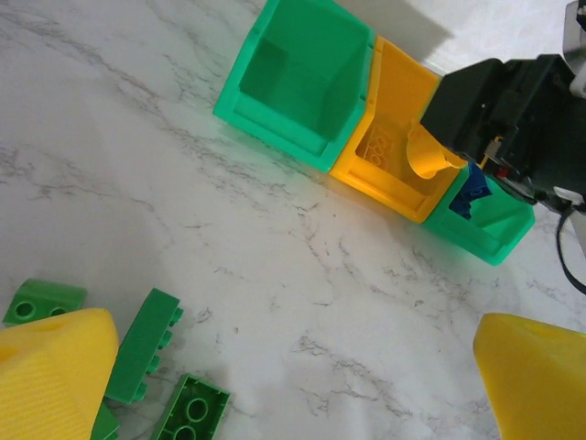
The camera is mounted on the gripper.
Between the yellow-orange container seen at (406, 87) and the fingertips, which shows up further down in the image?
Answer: the fingertips
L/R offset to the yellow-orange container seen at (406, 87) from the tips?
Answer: right 13.1 centimetres
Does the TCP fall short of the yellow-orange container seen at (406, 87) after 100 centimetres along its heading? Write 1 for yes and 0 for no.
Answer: 0
